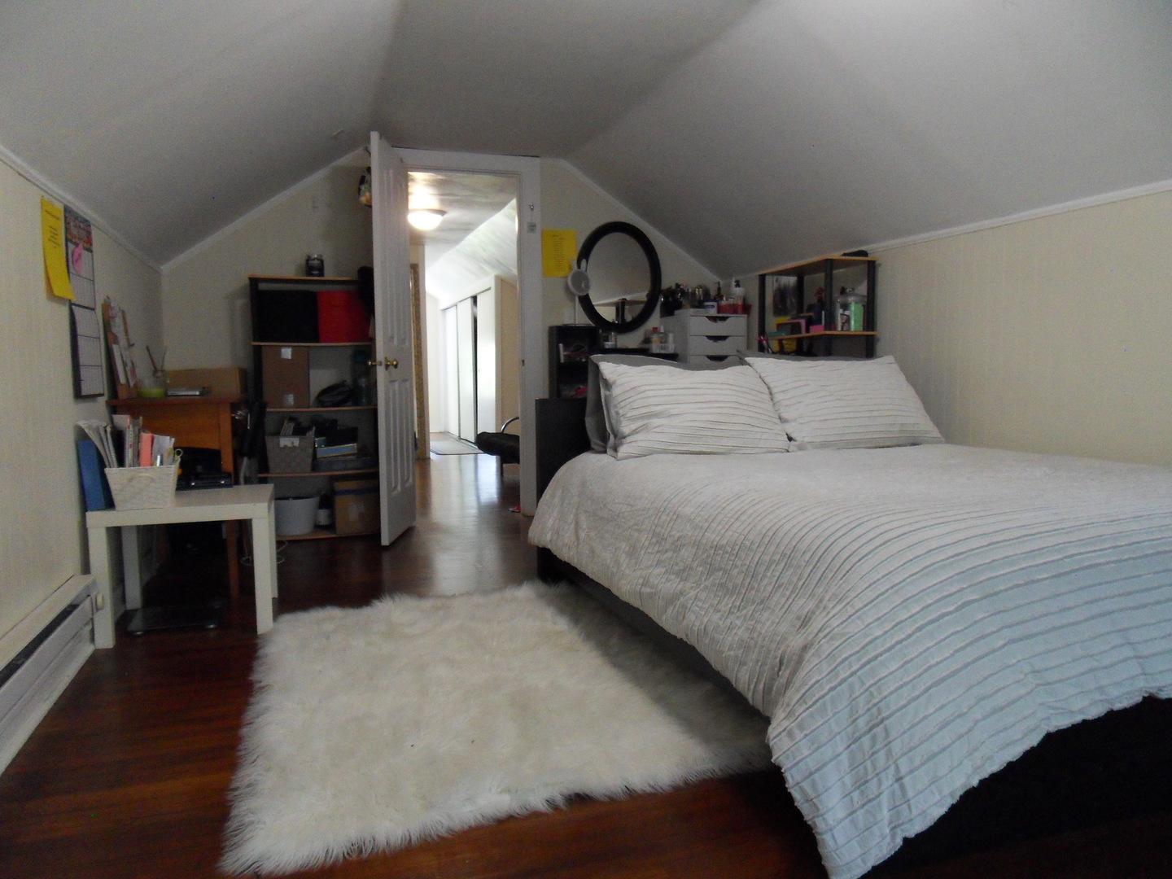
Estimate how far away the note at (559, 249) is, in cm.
495.1
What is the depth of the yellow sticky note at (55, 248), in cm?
235.7
